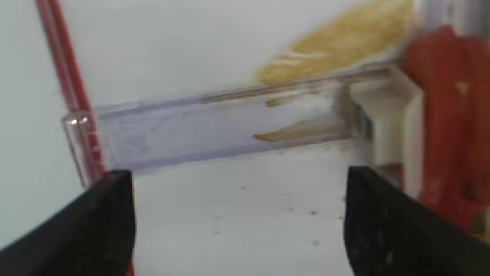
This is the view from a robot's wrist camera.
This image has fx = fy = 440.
Relative to my fingers, the tomato slices near <455, 129> is on my right.
For the arm to point straight at the tomato slices near <455, 129>, its up/down shift in the gripper's own frame is 0.3 centimeters up.
Along the gripper's pointing direction, the tomato slices near <455, 129> lies ahead of the fingertips by 3.7 centimeters.
